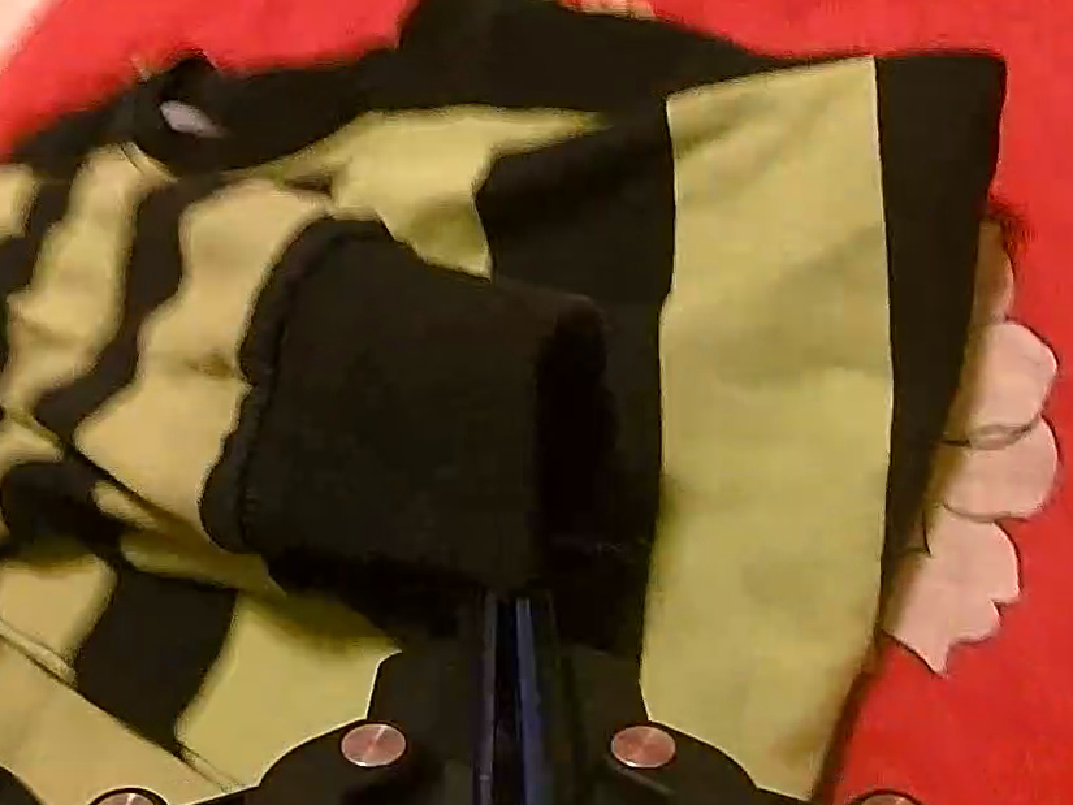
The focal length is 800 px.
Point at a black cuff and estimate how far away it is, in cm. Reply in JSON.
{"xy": [428, 418], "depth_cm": 12.2}
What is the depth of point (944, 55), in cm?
12.6
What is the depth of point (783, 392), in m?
0.13
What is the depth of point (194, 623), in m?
0.16
